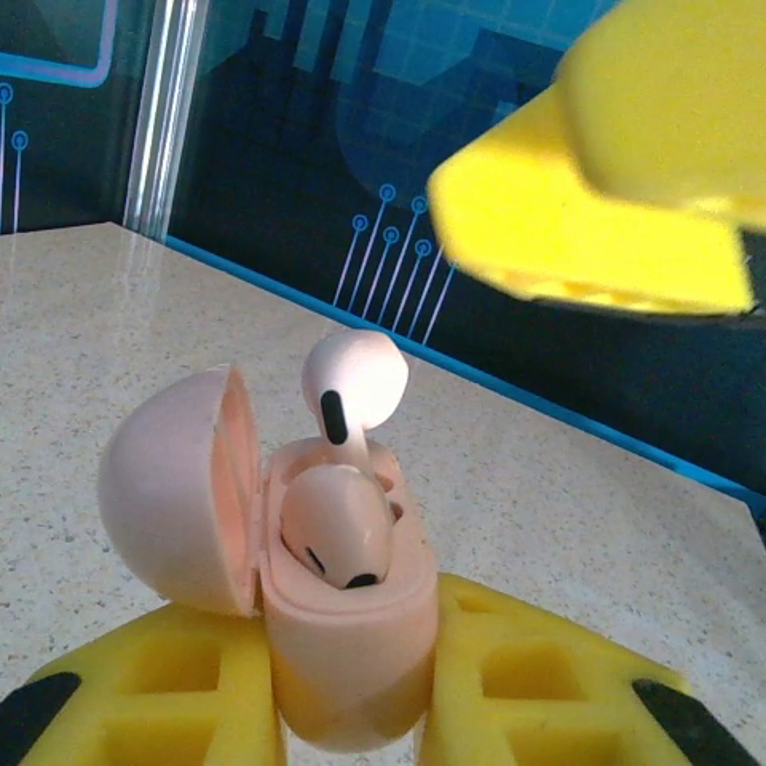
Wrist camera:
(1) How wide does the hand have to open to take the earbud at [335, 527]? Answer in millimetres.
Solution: 12
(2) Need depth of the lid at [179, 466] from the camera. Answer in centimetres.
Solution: 6.4
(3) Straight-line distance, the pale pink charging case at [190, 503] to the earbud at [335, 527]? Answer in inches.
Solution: 0.6
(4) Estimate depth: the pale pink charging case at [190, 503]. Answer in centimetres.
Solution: 6.2
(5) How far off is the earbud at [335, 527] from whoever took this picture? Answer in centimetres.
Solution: 6.7
